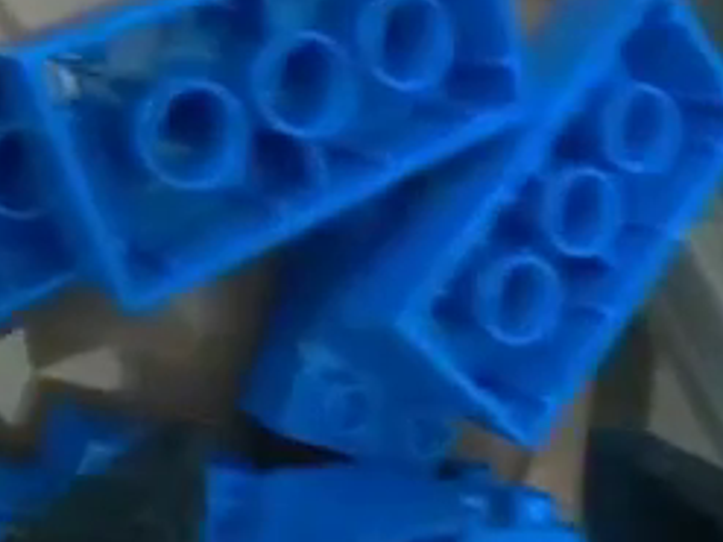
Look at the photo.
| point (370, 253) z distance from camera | 147 mm |
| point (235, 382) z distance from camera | 172 mm |
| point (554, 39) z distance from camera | 146 mm |
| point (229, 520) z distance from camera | 147 mm |
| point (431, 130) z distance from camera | 131 mm |
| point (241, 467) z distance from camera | 153 mm |
